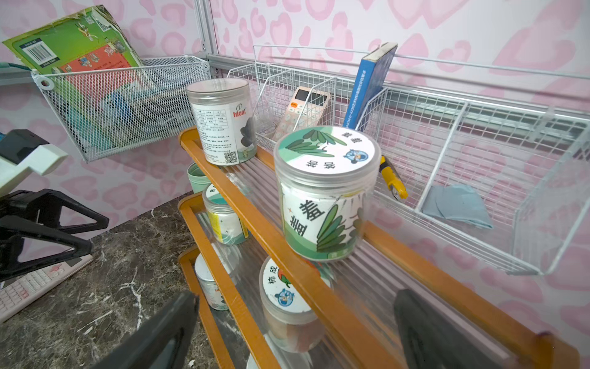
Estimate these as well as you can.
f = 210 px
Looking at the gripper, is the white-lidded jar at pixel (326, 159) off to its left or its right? right
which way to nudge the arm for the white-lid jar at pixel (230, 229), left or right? left
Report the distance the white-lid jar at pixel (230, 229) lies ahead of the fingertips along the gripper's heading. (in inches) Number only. 8.8
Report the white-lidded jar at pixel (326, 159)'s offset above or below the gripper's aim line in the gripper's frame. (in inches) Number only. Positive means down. -1.4
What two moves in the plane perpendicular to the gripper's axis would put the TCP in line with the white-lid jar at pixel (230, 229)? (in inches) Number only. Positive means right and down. [-4.3, 5.3]
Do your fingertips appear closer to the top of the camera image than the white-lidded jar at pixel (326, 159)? no
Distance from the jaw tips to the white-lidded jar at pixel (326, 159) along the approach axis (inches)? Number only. 3.2
